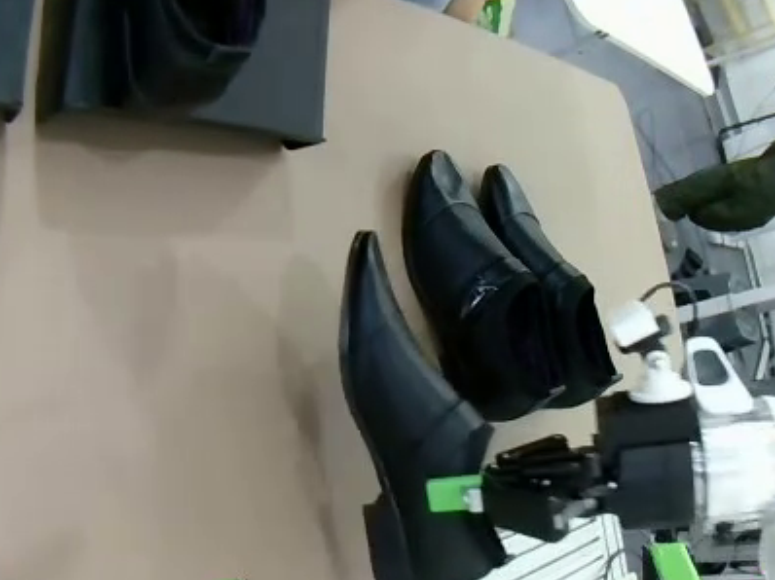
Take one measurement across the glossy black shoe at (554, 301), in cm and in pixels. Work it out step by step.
Physical size ≈ 25.9 cm
Edge pixels: (511, 172), (588, 399)
Apparent size = √((588 - 511)² + (399 - 172)²) = 240 px
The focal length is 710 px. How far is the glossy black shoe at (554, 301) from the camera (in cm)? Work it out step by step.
Depth = focal length · physical size / apparent size = 710 · 25.9 / 240 = 76.6 cm
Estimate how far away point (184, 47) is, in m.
0.35
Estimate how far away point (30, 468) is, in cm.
39.6
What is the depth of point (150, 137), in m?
0.49
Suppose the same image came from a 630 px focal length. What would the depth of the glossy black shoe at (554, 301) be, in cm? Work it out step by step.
Depth = focal length · physical size / apparent size = 630 · 25.9 / 240 = 68.0 cm
